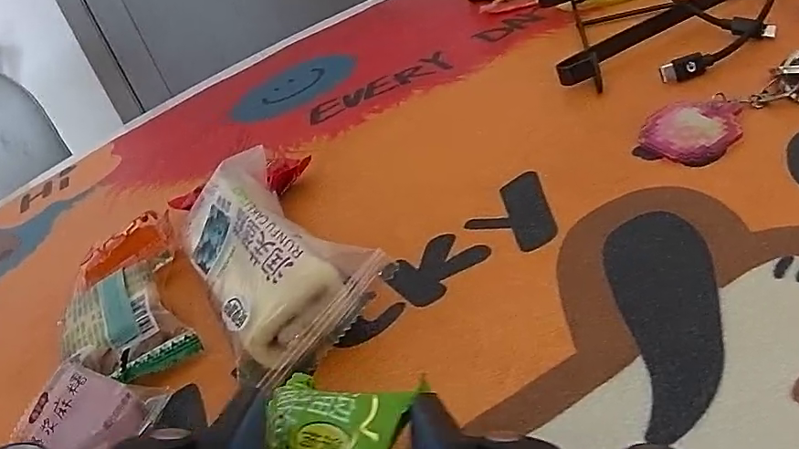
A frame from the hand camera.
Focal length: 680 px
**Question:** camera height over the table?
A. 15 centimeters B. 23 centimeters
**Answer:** A

